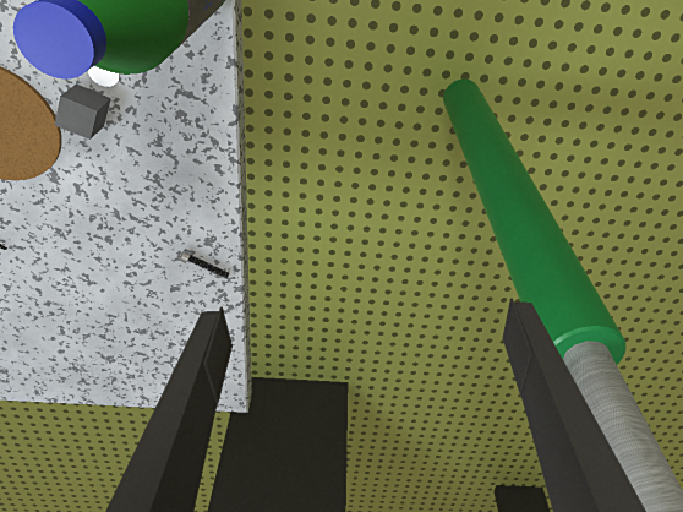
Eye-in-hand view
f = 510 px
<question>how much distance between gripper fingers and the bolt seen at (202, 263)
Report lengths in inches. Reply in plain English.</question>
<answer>Close to 15.7 inches.</answer>
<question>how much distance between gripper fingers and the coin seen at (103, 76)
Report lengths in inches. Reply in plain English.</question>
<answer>Close to 14.4 inches.</answer>
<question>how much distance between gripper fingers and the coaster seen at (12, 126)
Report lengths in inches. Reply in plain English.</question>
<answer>Close to 16.6 inches.</answer>
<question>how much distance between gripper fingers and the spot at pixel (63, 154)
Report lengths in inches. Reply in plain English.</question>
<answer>Close to 16.2 inches.</answer>
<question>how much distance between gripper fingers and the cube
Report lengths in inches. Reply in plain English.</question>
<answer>Close to 13.9 inches.</answer>
